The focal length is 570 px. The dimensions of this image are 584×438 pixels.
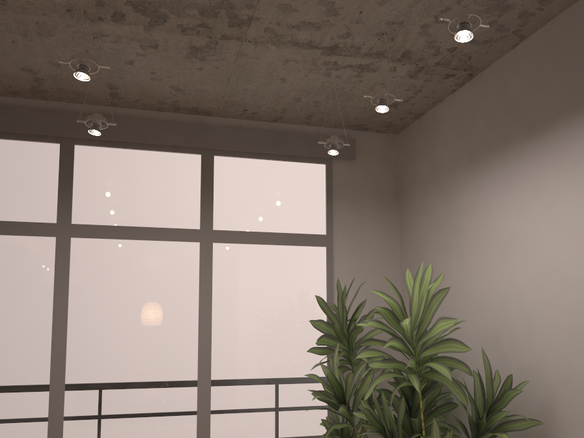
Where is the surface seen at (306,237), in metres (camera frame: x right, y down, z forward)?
(0.12, 0.15, 4.63)

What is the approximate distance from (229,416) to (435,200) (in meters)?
2.24

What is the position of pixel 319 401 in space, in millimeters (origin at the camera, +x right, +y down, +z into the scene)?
(214, 1437, 4419)

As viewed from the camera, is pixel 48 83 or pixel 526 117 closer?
pixel 526 117

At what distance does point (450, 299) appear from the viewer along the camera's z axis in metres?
3.99

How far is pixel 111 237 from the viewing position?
4.24 metres

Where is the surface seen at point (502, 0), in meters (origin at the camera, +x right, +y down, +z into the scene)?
(1.07, -1.11, 2.99)

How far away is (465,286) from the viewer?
12.5ft

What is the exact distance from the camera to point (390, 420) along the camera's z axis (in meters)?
3.03

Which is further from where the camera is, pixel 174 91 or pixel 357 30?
pixel 174 91

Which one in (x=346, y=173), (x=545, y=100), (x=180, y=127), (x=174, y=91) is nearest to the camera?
(x=545, y=100)

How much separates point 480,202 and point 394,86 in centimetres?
101

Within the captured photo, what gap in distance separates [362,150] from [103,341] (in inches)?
101

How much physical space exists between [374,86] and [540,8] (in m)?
1.23

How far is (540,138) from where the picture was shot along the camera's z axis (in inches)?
126

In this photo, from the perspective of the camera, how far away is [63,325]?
4051mm

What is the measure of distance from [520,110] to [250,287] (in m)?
2.29

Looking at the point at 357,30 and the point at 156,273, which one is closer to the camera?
the point at 357,30

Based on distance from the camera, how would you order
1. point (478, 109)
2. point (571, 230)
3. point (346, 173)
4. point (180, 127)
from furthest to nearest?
point (346, 173) → point (180, 127) → point (478, 109) → point (571, 230)

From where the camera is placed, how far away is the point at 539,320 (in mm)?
3085

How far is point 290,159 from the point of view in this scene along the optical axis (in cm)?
471

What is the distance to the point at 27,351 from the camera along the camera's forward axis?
396 cm

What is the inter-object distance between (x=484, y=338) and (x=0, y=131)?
361cm
